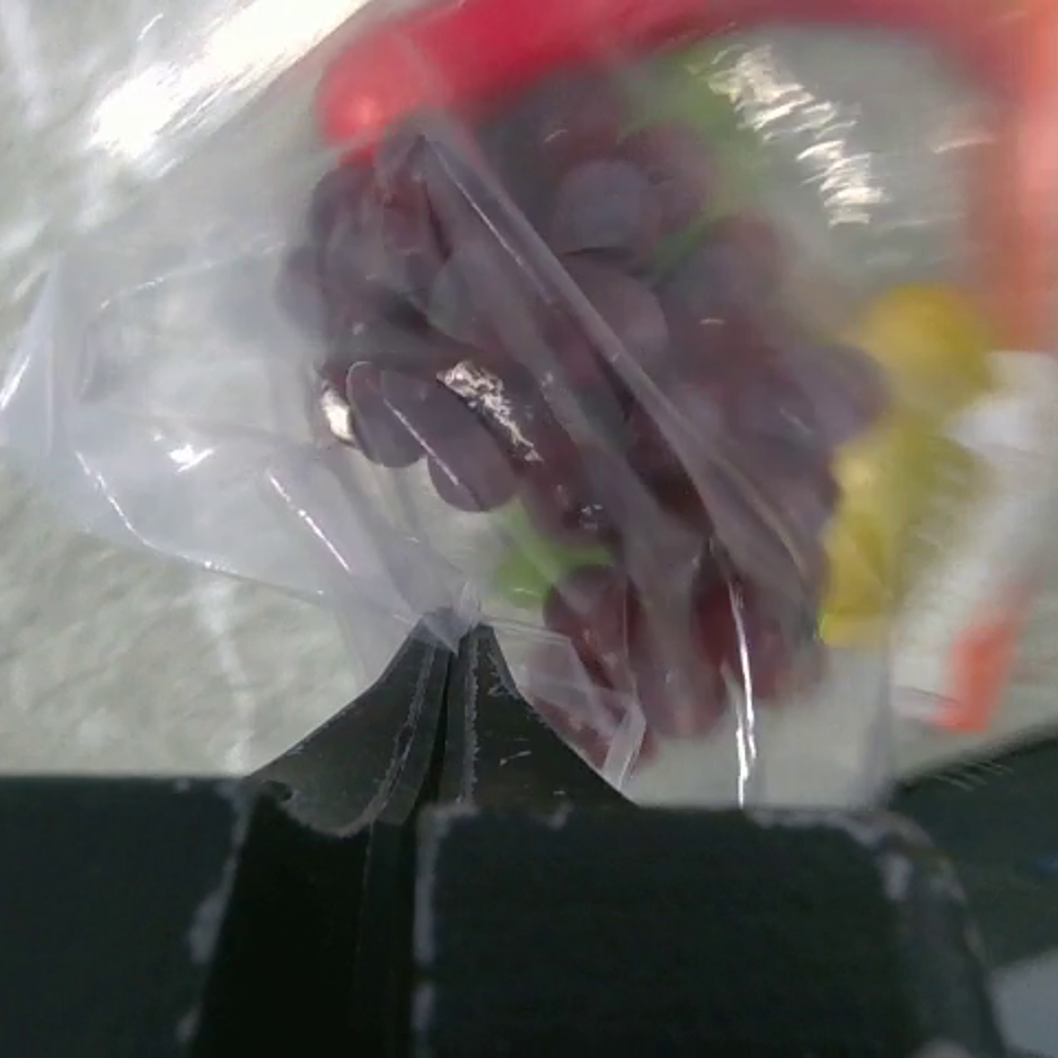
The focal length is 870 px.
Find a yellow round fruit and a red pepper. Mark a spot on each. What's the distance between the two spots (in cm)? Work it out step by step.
Yellow round fruit: at (922, 329), depth ≈ 22.3 cm
Red pepper: at (446, 56), depth ≈ 18.9 cm
Offset in the image plane ≈ 13.2 cm
Depth offset = 22.3 - 18.9 = 3.4 cm
Total distance = √(offset in the image plane² + depth offset²) = √(13.2² + 3.4²) = 13.6 cm
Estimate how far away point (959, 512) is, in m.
0.255
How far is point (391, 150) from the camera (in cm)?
19.0
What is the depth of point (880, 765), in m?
0.306
